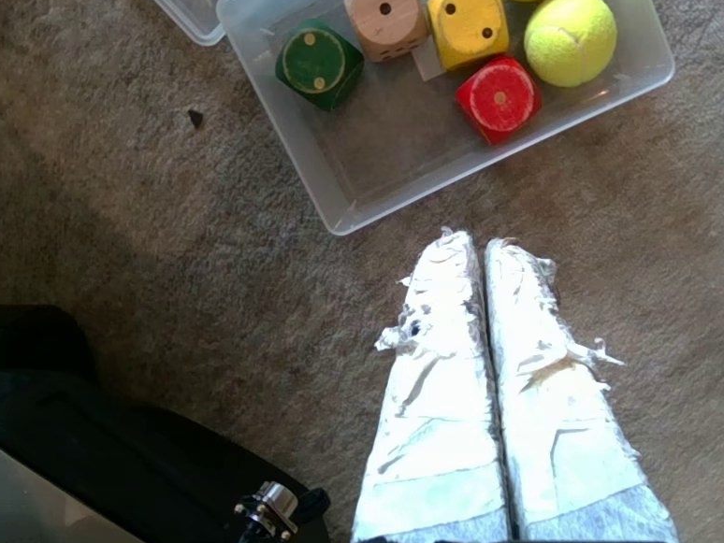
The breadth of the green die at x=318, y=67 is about 5.5 cm.
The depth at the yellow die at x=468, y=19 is 42.1 cm.
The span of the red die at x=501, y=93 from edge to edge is 5.2 cm.
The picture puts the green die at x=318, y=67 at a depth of 42.9 cm.
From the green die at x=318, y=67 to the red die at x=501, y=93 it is 13.3 cm.
